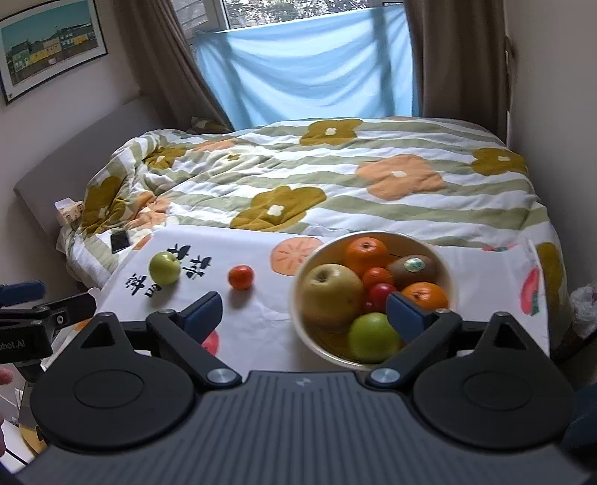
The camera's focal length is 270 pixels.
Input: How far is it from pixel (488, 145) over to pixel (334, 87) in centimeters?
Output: 92.7
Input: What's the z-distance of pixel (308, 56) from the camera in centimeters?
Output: 137.5
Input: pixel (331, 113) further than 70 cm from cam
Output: Yes.
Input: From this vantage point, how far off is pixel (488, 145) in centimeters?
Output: 90.7
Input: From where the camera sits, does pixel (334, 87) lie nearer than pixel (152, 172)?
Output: No.
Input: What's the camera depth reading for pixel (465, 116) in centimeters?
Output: 118.4
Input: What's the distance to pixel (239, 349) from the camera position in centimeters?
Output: 31.7
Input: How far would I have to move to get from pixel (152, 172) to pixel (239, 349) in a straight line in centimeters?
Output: 114.1
